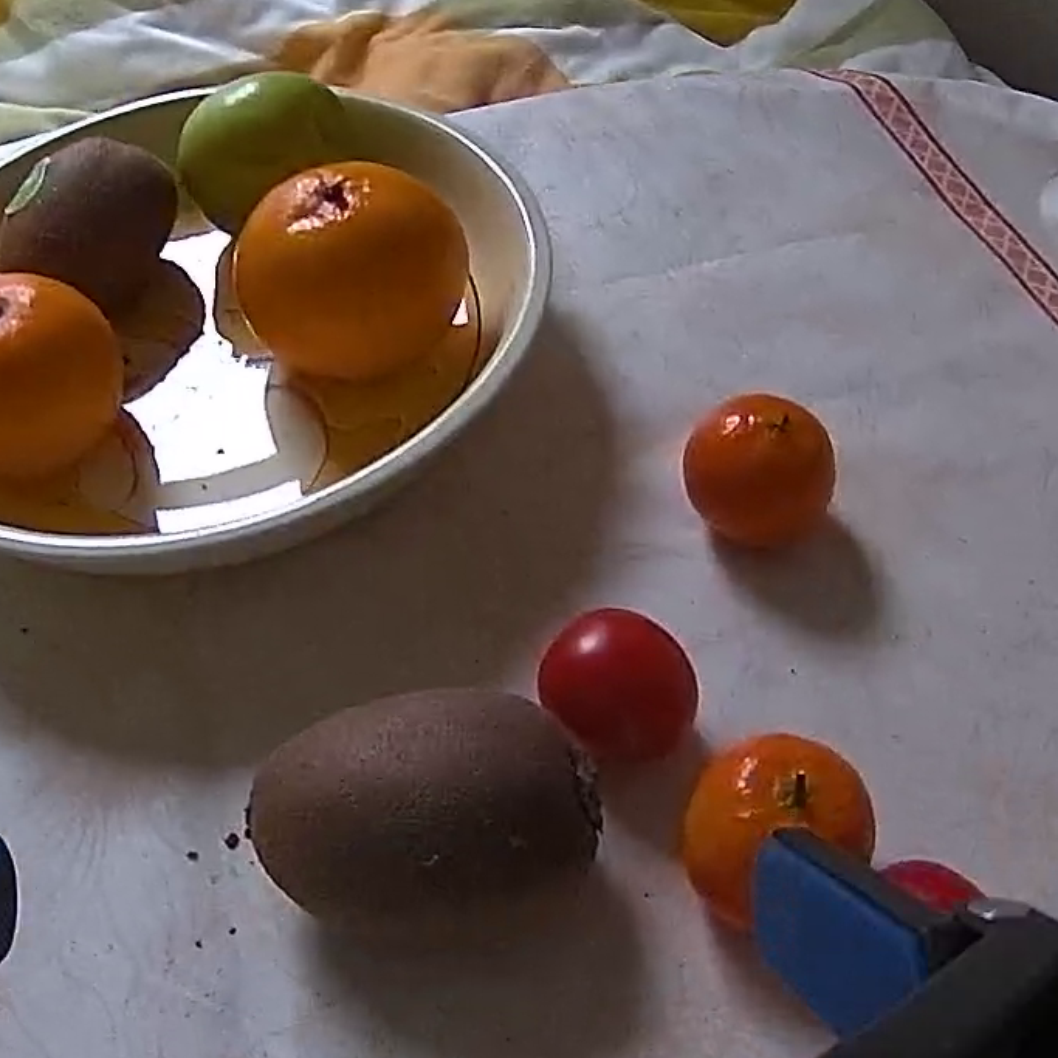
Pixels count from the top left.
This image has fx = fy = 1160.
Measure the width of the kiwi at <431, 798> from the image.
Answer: 4.1 cm.
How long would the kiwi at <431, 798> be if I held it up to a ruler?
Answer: 6.5 cm.
